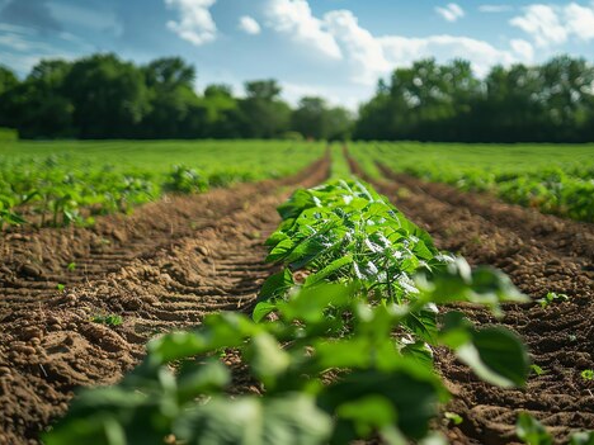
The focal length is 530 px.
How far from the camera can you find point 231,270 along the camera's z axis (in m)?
5.61

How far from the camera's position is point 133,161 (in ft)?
73.5

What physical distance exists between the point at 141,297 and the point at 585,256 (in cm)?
477

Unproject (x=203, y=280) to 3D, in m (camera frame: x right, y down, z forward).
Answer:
(-0.88, 0.55, 5.05)

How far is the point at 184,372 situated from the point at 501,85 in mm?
79460

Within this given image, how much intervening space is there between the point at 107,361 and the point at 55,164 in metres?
15.4

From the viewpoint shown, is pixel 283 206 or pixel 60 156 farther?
pixel 60 156

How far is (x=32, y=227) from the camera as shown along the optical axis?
22.8 ft

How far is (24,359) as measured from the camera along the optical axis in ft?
8.34

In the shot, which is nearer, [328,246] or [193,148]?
[328,246]

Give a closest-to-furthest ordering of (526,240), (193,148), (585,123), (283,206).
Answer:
(283,206), (526,240), (193,148), (585,123)

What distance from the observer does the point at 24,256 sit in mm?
5619

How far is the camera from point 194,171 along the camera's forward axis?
1244 cm

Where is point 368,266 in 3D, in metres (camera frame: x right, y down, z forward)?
(0.37, 0.23, 2.72)

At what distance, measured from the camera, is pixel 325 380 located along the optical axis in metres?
2.65

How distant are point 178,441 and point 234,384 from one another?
599 mm

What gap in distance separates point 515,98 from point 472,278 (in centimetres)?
7445

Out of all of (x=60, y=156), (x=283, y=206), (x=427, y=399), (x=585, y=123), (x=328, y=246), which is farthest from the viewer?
(x=585, y=123)

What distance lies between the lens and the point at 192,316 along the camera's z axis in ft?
13.0

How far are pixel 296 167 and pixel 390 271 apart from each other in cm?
2237

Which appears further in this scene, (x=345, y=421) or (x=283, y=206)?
(x=283, y=206)

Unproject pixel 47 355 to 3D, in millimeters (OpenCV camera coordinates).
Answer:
(-1217, 652, 2651)

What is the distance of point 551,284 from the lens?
14.4 ft
